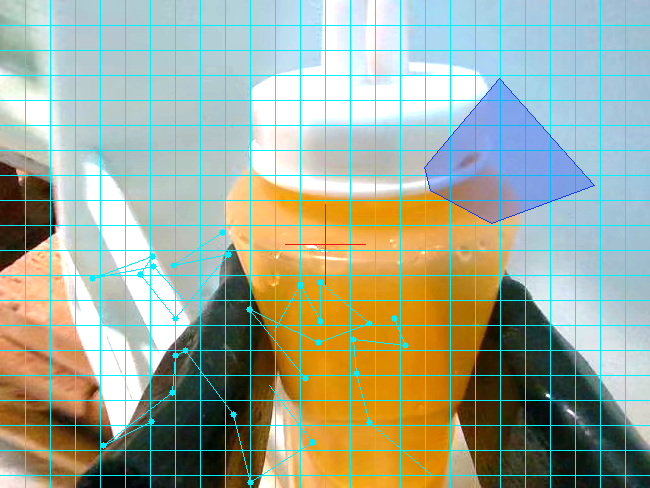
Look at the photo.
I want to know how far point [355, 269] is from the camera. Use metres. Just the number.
0.055
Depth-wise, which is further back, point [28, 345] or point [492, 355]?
point [28, 345]
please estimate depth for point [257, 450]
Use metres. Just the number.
0.071
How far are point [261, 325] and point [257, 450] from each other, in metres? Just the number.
0.023
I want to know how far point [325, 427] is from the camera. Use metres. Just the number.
0.073
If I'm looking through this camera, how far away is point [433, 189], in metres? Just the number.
0.061
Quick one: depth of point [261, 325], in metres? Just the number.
0.066
